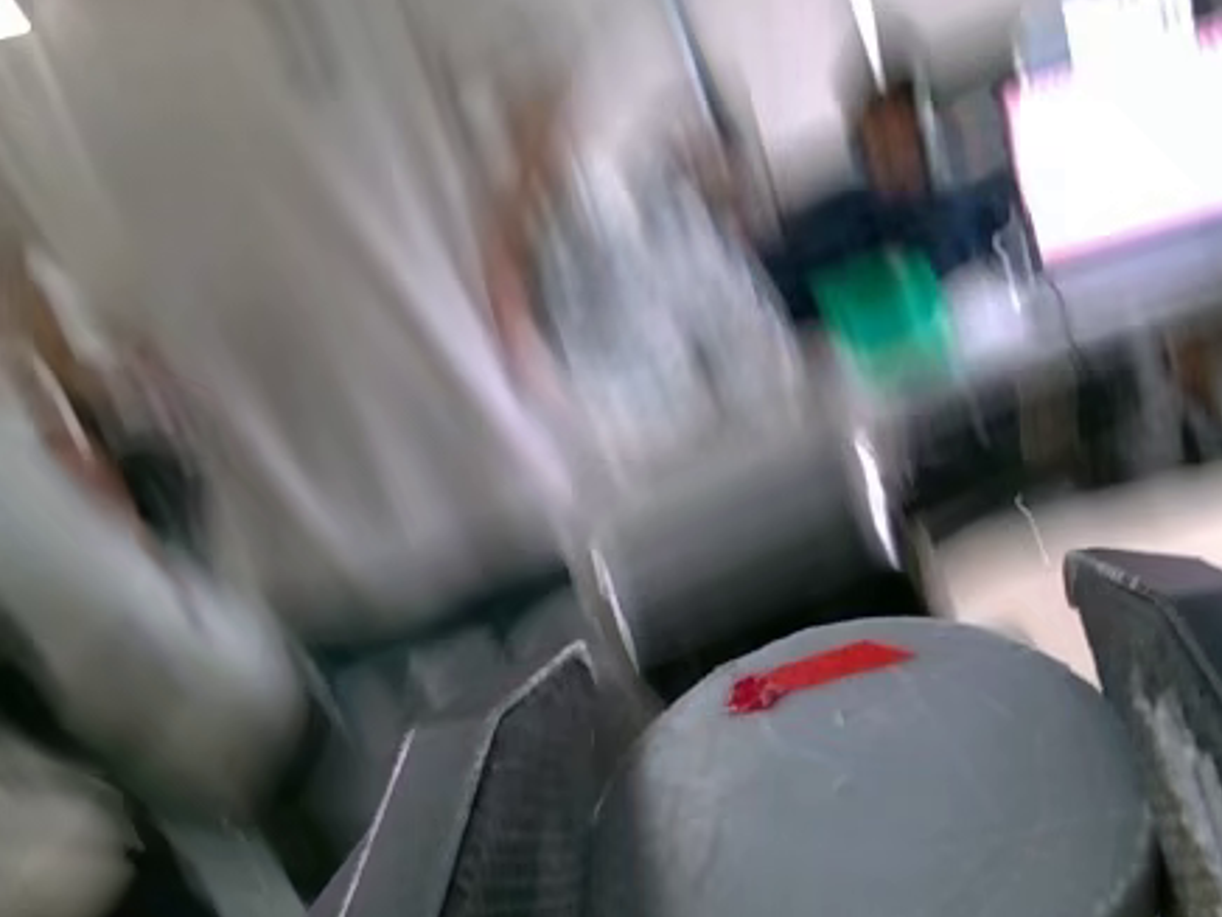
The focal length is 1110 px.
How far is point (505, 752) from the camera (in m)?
0.082
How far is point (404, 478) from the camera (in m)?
1.114
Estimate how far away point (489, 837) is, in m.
0.075
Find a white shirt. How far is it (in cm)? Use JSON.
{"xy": [220, 68], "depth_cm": 99.7}
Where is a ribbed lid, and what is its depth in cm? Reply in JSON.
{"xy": [873, 890], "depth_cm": 7.9}
